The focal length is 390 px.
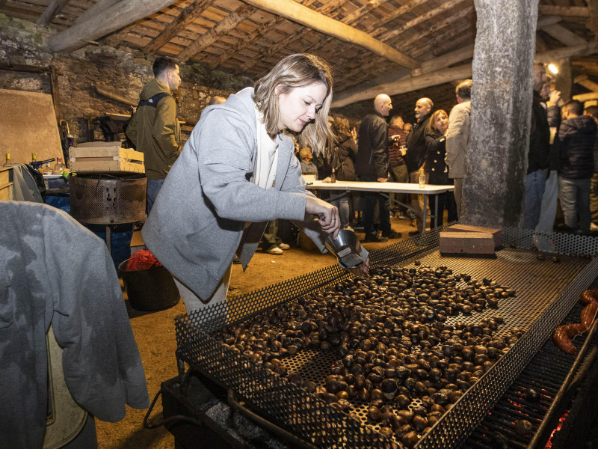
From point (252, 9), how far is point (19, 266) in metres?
6.53

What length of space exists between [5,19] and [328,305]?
697 centimetres

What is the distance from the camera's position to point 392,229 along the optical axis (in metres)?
6.87

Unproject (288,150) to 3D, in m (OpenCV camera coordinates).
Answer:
(-0.05, -0.35, 1.85)

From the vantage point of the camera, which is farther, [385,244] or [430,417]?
[385,244]

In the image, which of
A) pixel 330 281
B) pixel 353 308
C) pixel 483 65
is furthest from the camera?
pixel 483 65

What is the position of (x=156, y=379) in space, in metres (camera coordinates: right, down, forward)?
(-0.95, 1.03, 2.61)

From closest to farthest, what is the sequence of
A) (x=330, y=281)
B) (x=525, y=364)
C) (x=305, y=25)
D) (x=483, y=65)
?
(x=525, y=364) → (x=330, y=281) → (x=483, y=65) → (x=305, y=25)

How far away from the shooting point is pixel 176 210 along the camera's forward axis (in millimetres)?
1664

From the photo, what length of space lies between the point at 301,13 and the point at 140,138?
366 centimetres

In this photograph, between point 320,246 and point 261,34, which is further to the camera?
point 261,34

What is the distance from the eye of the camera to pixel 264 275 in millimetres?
4769

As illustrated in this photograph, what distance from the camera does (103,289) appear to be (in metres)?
1.33

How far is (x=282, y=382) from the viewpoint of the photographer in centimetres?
111

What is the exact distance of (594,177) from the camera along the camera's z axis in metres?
7.79

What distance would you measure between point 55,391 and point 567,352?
195 centimetres

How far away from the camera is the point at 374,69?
10.2 metres

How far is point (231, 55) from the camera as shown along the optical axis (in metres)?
8.27

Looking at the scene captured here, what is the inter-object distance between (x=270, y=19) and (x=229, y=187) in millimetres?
6945

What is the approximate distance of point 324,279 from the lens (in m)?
2.22

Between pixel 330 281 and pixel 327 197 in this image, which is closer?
pixel 330 281

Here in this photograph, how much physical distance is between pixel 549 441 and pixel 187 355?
4.15 ft

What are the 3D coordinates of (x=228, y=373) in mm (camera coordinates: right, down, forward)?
(-231, 489, 1280)
